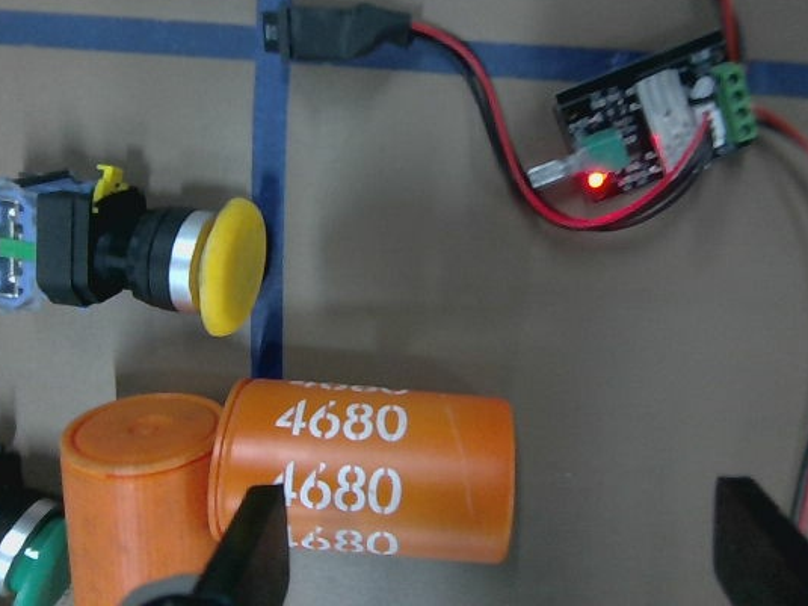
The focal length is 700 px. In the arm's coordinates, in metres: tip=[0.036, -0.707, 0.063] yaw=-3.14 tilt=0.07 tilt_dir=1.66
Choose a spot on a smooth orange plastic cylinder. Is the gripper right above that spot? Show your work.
Smooth orange plastic cylinder: pixel (384, 470)
Where the gripper would land: (485, 427)
Gap right in the image: about -0.028 m
Gap up in the image: about -0.008 m
Image right, in the arm's axes = (cos(yaw), sin(yaw)) = (cos(-3.14), sin(-3.14)) = (-1.000, -0.002)
Image up, in the arm's axes = (-sin(yaw), cos(yaw)) = (0.002, -1.000)
Move = gap right * image right + gap up * image up = -0.028 * (-1.000, -0.002) + (-0.008) * (0.002, -1.000) = (0.028, 0.008) m
Target = tip + move = (0.036, -0.707) + (0.028, 0.008) = (0.064, -0.699) m
Distance to move = sqrt(0.028^2 + 0.008^2) = 0.029 m
Lined up (within 0.02 m)? 0.029 >= 0.02, so no
